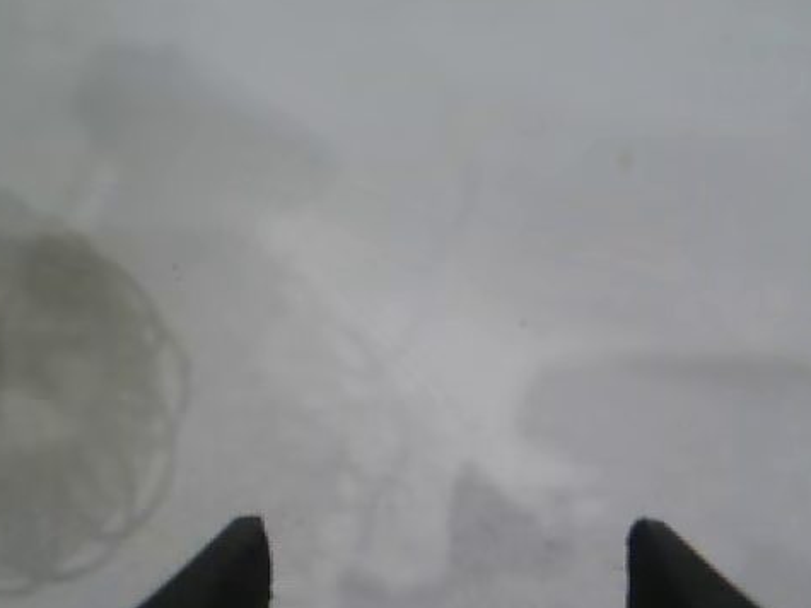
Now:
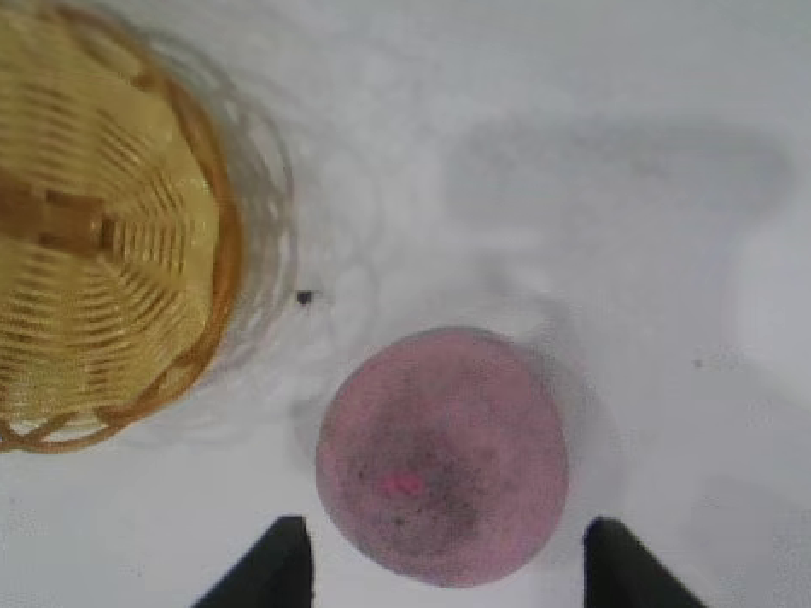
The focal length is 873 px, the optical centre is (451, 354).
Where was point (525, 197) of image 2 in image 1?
[504, 602]
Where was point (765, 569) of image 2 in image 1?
out of view
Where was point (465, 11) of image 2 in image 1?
[423, 435]
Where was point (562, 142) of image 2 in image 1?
[531, 544]
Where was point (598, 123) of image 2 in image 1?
[561, 522]
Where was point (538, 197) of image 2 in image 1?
[517, 600]
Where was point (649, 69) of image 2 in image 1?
[599, 466]
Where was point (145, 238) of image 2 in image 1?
out of view
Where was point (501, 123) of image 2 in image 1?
[471, 533]
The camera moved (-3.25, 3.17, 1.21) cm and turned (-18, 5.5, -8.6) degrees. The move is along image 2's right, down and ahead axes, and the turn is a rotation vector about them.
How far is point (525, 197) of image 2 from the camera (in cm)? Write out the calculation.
Same point in image 1: (504, 602)
Lens distortion: small
With the camera's turn undone = (504, 602) rotated by (18, -5.5, 8.6) degrees = (403, 321)
Disparity in y = 321 - 197 = 124 px
Pixels from centre = 321 - 354 = -33 px
Depth = (focal length * move down - pixels from centre * move ahead) / disparity = (873 * 3.17 - (-33) * 1.21) / 124 = (2767.41 - (-39.93)) / 124 = 2807.34 / 124 = 22.6 cm
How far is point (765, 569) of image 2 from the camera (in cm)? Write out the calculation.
Same point in image 1: out of view, so can't triangulate
Depth ~ 22.7 cm
